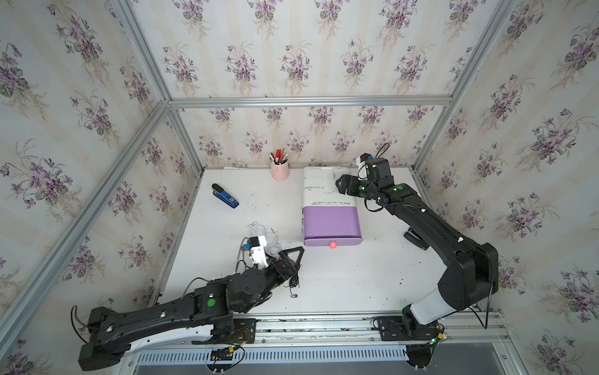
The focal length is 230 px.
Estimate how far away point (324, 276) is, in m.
0.865
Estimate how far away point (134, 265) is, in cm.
78.8
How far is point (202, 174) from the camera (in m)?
1.220
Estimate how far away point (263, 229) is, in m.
0.989
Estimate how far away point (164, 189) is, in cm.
96.5
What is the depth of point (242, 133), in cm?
110.6
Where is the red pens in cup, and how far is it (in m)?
(277, 157), 1.131 m
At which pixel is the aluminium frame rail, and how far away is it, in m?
(174, 103), 0.949 m
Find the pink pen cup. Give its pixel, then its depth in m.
(280, 171), 1.116 m
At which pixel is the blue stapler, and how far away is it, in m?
(219, 192), 1.071 m
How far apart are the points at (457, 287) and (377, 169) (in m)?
0.326
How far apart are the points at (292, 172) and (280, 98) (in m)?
0.387
